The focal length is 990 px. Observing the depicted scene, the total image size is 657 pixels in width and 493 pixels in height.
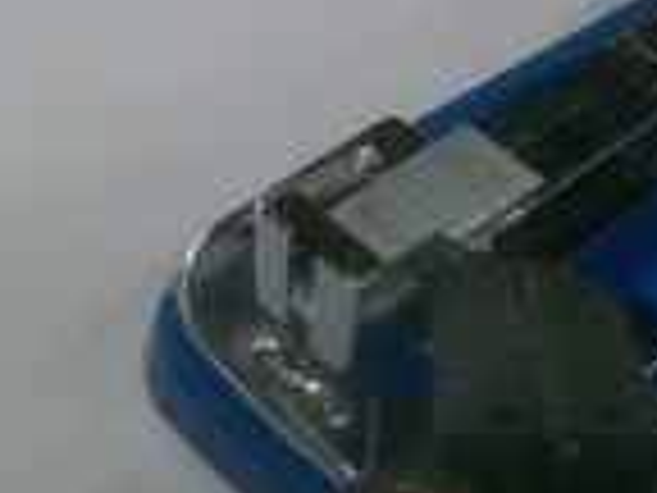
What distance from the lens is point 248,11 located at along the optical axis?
0.616 feet

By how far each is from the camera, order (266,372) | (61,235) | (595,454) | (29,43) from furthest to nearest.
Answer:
(29,43) → (61,235) → (266,372) → (595,454)

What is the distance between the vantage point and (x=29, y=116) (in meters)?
0.166

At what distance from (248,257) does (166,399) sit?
2.1 cm

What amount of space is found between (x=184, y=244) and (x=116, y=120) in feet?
0.097

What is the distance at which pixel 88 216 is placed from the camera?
0.153 metres

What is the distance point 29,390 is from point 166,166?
0.145 ft

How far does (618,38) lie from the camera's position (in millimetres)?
137

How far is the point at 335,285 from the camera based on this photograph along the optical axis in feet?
0.315

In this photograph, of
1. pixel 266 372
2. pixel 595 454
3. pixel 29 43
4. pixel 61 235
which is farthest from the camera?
pixel 29 43

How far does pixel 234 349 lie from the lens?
0.118 m

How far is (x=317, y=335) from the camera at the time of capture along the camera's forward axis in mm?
91

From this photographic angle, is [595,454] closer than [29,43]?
Yes

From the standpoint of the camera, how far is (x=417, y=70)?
0.179 metres

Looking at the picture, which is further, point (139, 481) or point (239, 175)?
point (239, 175)

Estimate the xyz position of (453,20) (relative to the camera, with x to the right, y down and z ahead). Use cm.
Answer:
(2.4, -4.3, 19.0)

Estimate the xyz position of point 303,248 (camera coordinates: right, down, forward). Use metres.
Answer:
(-0.002, 0.000, 0.101)

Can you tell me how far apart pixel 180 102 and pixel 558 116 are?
0.232 ft

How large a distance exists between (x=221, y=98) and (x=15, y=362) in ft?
0.195

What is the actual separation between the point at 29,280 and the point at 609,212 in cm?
8.1

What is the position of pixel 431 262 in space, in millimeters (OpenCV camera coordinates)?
(10, 1, 90)

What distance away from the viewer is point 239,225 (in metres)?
0.128
